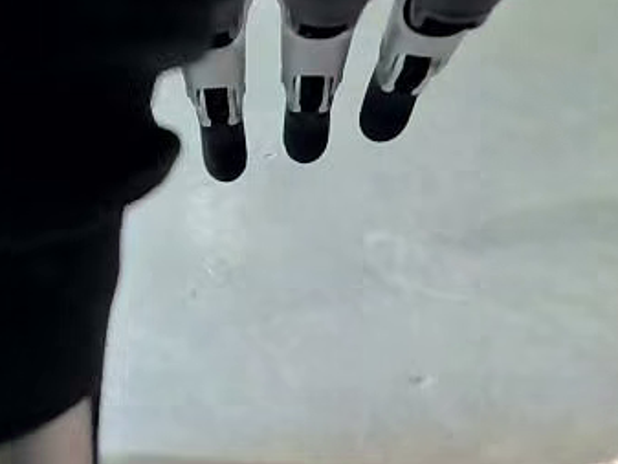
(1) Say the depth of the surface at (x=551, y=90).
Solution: It's about 32.2 cm away.
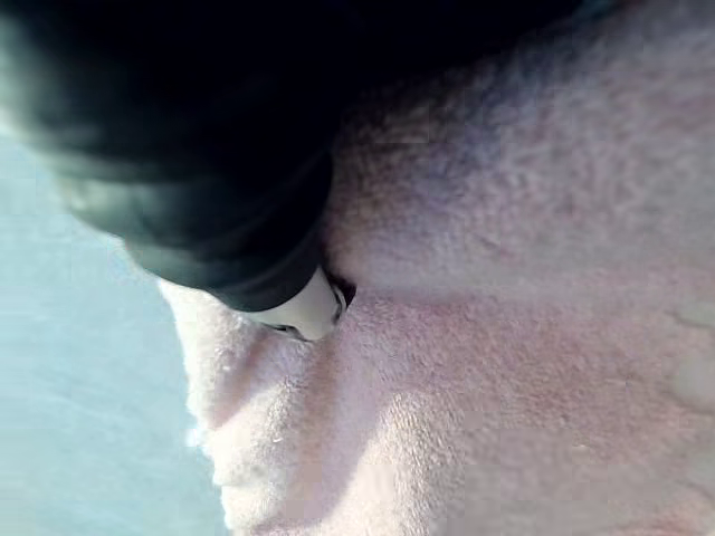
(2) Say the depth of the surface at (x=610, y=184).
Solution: It's about 9.5 cm away.
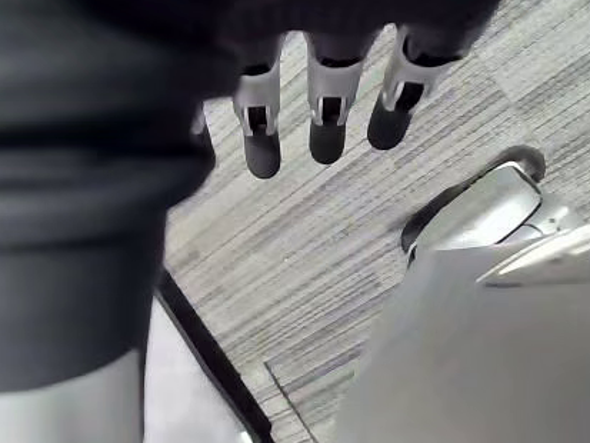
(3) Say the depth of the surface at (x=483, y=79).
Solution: It's about 59.1 cm away.
